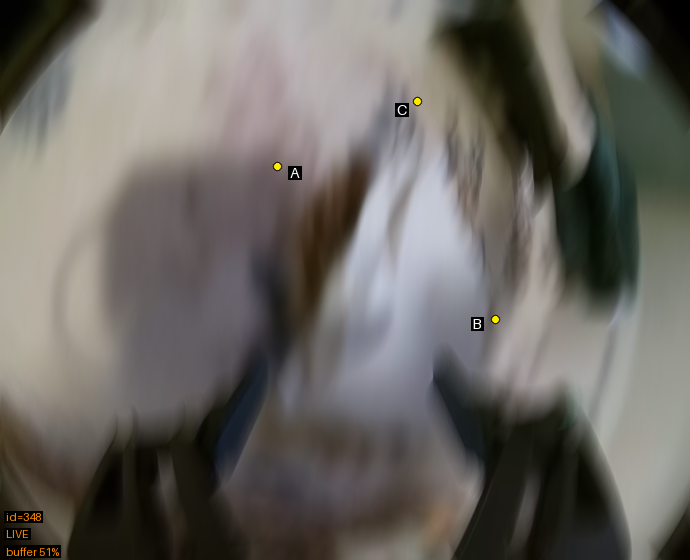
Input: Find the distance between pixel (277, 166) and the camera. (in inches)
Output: 5.8 inches
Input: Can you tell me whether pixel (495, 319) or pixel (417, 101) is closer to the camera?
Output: Pixel (417, 101)
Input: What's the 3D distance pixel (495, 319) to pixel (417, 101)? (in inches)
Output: 13.6 inches
